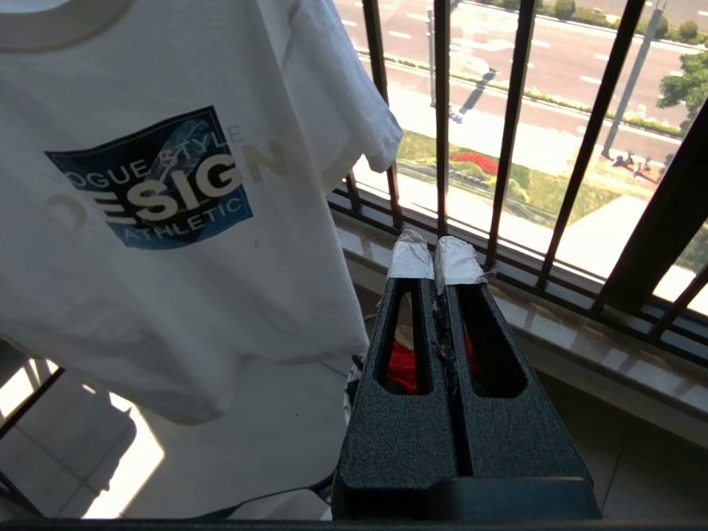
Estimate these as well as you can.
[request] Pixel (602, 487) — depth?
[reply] Approximately 1.094 metres
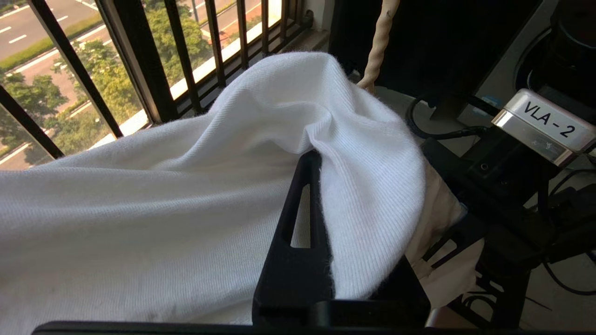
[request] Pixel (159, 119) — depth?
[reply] Approximately 0.889 metres
